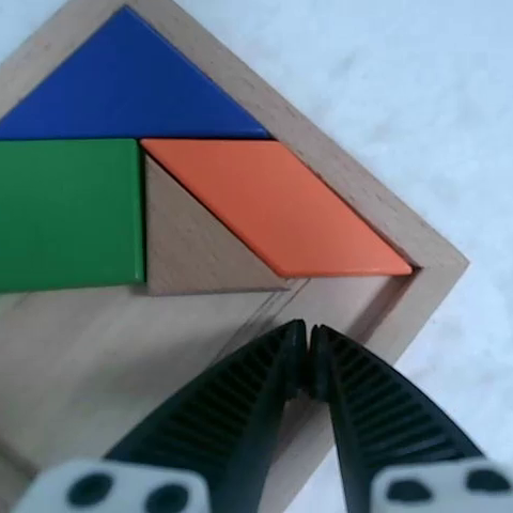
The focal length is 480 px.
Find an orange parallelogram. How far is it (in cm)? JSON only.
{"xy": [280, 210], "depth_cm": 11.8}
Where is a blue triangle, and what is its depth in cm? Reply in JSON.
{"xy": [121, 86], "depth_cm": 11.4}
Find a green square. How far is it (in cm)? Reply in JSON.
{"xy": [58, 214], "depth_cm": 10.9}
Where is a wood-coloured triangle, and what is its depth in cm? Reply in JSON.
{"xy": [193, 251], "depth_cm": 11.5}
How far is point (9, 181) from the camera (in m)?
0.11
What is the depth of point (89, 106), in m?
0.11
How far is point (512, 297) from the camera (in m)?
0.13
